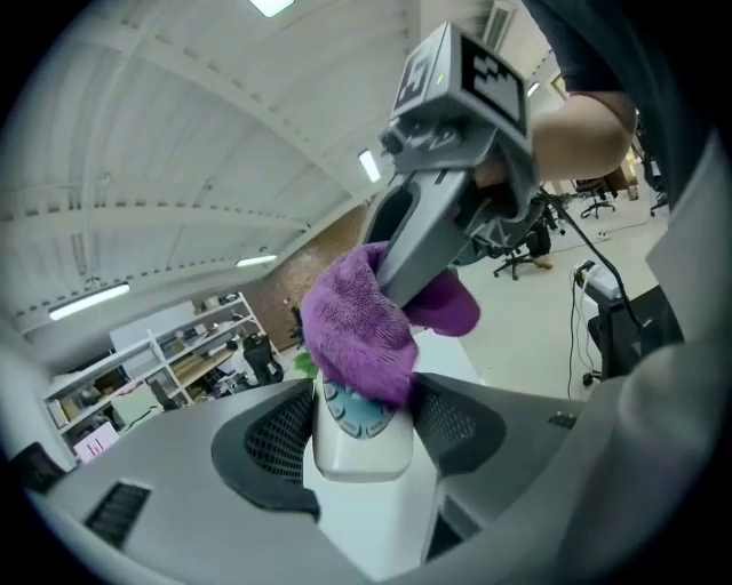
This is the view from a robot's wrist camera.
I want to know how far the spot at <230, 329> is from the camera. 291 cm.
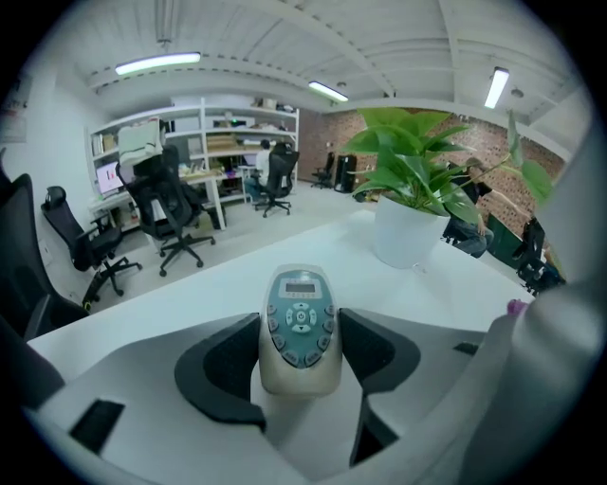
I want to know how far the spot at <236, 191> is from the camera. 288 cm.
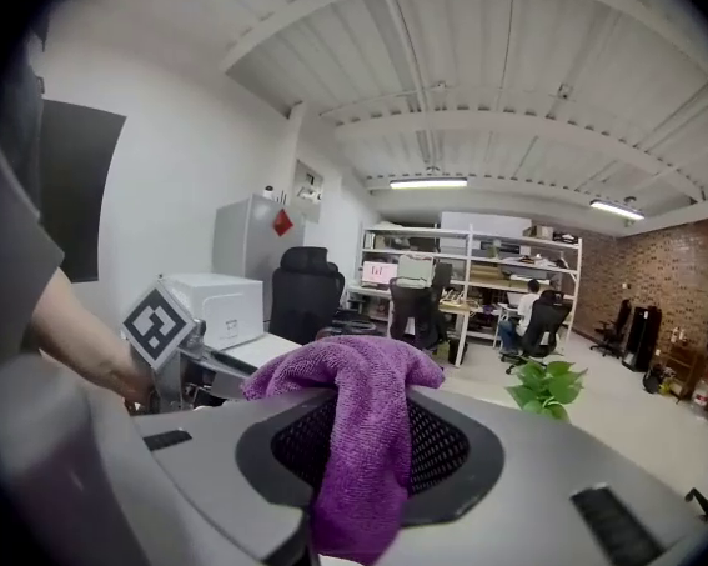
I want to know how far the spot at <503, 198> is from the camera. 270 cm.
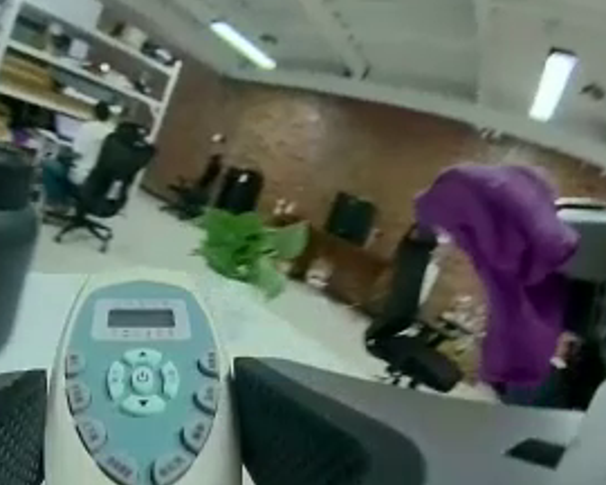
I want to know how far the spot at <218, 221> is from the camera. 63 cm.
